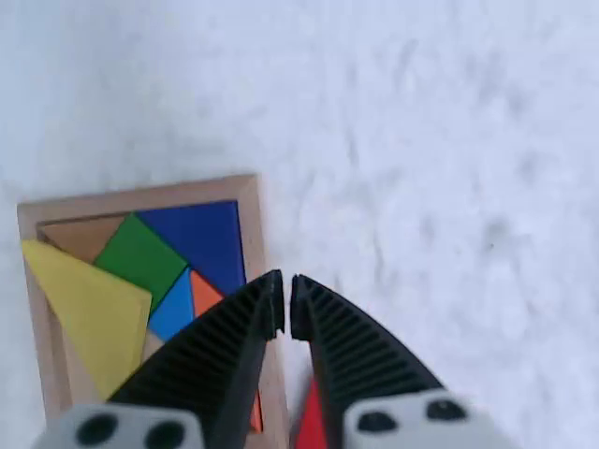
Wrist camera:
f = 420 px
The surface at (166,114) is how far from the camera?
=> 20.2 cm
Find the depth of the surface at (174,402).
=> 8.3 cm
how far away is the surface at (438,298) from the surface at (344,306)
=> 8.2 cm
